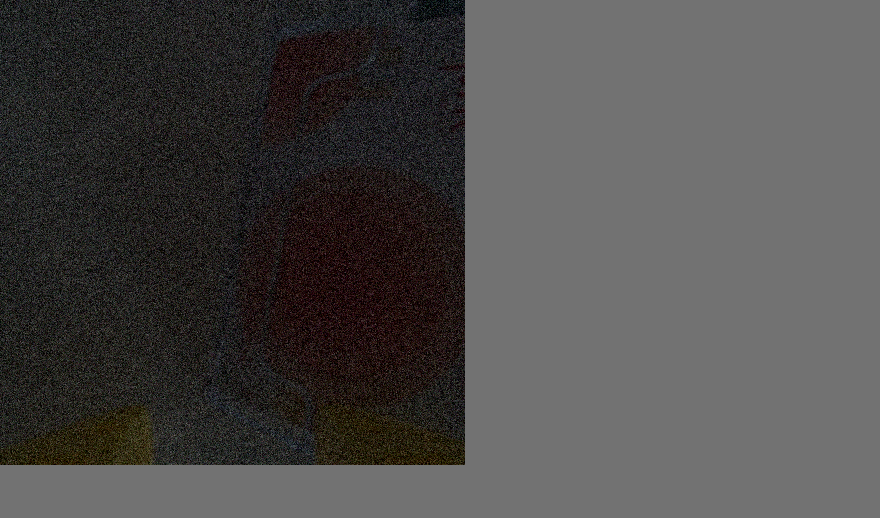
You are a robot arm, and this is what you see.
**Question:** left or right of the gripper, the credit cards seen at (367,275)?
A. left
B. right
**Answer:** B.

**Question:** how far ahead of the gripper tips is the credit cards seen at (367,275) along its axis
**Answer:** 1.5 cm.

